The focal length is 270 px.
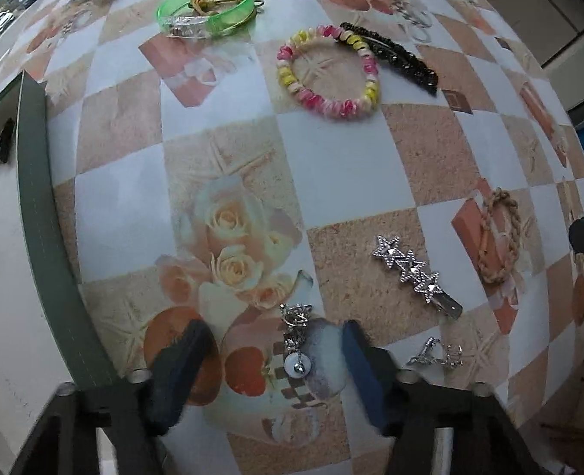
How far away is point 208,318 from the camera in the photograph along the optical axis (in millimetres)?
120

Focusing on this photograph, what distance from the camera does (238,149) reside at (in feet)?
0.437

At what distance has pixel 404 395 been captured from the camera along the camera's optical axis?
0.216 feet

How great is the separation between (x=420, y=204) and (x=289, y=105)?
92mm

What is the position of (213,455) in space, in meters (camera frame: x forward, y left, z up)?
(0.107, 0.042, -0.121)

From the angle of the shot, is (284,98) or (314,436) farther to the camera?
(284,98)

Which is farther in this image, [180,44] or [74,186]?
[180,44]

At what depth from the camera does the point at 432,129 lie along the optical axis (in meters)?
0.147

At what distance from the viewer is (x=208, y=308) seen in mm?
120

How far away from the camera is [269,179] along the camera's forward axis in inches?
5.20

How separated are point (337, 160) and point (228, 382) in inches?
5.01

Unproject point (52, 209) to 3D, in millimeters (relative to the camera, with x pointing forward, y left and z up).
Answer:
(113, 144, 21)

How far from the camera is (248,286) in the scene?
0.405ft

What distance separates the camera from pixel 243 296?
123 millimetres

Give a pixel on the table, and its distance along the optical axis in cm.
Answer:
(337,176), 13.6 cm

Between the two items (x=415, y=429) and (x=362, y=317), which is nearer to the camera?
(x=415, y=429)

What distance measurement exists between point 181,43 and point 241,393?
0.746ft

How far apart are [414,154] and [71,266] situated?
0.697 feet
